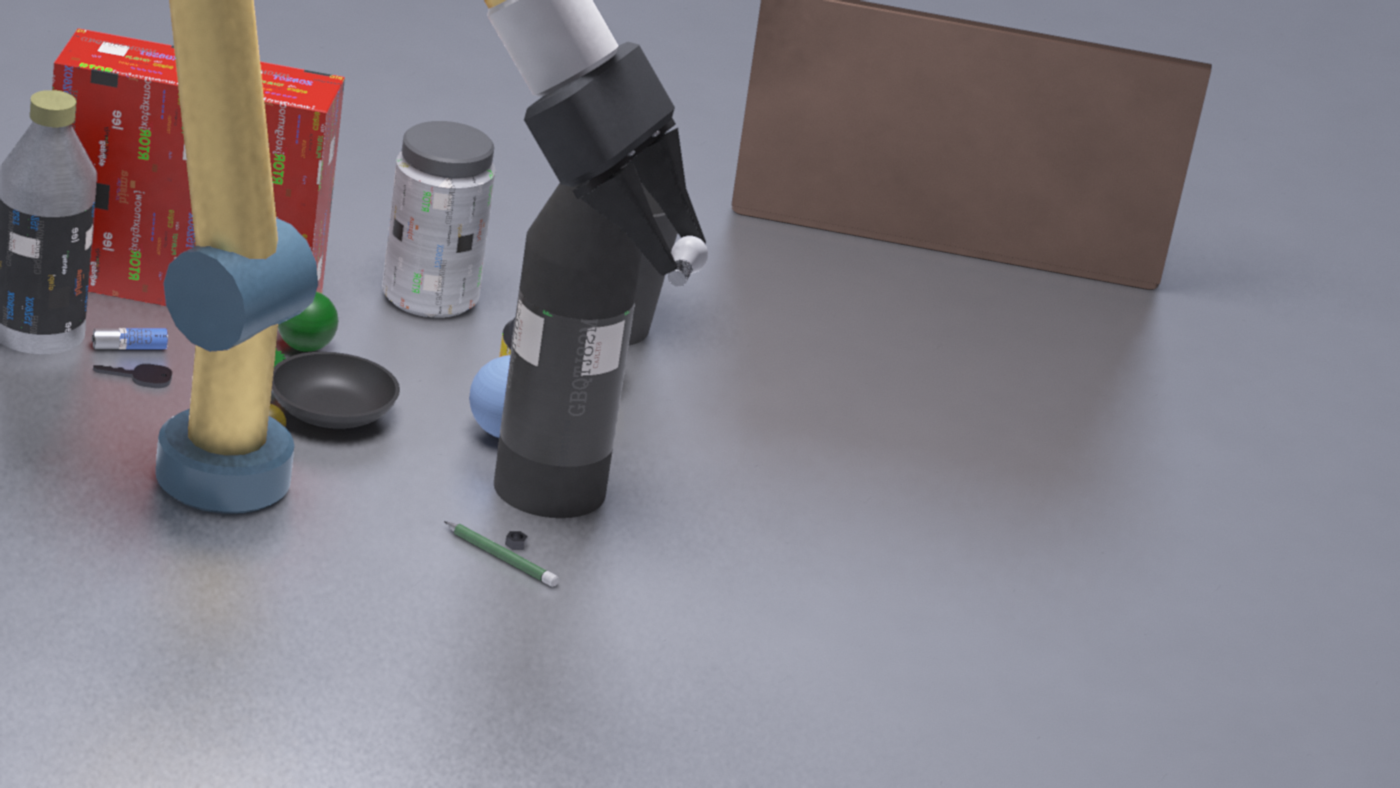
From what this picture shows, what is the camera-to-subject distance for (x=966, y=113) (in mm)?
2965

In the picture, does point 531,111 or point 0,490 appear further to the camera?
point 0,490

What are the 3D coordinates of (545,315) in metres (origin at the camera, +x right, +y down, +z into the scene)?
(-0.099, -0.051, 2.561)

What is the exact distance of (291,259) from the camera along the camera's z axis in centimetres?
253.2

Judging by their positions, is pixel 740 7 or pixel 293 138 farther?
pixel 740 7

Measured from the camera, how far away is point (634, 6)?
3.384 metres

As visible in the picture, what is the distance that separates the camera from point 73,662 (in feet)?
7.884

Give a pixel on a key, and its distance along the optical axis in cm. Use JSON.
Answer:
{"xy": [141, 374], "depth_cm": 271.1}

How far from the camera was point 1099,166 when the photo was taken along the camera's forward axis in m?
2.978

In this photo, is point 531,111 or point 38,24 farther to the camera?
point 38,24

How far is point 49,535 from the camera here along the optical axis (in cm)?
252.4

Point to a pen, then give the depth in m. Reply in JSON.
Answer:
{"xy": [503, 553], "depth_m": 2.569}

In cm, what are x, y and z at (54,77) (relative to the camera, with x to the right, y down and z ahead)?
(-44.4, -21.7, 273.4)

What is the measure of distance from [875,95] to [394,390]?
1.577 ft

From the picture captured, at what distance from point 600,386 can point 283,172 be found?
0.310m

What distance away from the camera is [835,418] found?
2801 mm

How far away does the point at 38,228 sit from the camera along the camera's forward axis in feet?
8.782

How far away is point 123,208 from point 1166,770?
2.754 feet

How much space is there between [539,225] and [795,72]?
0.465m
